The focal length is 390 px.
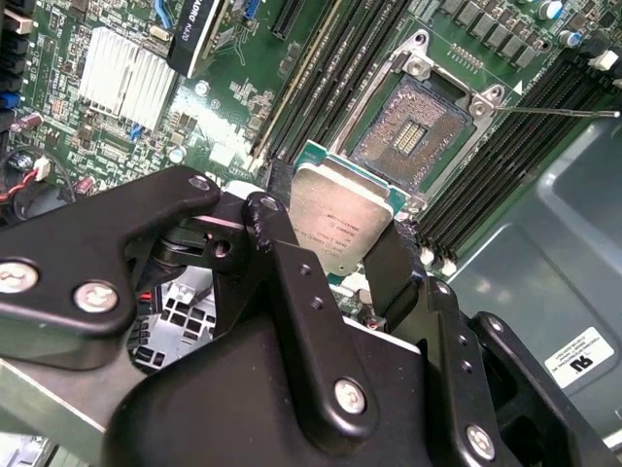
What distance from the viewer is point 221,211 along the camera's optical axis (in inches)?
4.23

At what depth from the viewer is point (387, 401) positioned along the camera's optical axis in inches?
2.95

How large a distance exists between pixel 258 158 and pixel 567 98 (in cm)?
18.6

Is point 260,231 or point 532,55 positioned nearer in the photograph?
point 260,231

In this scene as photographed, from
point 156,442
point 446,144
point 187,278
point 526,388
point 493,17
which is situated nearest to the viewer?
point 156,442

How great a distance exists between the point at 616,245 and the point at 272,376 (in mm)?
204

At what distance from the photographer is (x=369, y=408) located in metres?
0.062

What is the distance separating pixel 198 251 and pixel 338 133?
0.152 m

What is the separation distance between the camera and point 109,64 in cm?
20.6

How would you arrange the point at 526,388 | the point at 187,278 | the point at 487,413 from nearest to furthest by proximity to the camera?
the point at 487,413 → the point at 526,388 → the point at 187,278

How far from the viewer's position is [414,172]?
0.246 metres

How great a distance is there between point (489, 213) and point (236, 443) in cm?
24.8

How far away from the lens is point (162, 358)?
0.270m

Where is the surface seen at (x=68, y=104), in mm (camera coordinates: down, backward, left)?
(-75, -225, 143)

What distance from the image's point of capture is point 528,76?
217 millimetres

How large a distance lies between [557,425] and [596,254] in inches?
5.70

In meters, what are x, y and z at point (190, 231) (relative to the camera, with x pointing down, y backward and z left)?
(0.000, -0.101, 0.031)

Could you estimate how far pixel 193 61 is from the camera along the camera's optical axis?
15.0 centimetres

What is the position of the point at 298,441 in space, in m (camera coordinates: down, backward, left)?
(0.032, -0.059, 0.002)

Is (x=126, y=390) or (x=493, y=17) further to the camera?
(x=493, y=17)

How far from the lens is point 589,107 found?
0.224 metres

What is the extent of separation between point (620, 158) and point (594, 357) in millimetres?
113

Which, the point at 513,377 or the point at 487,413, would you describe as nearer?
the point at 487,413
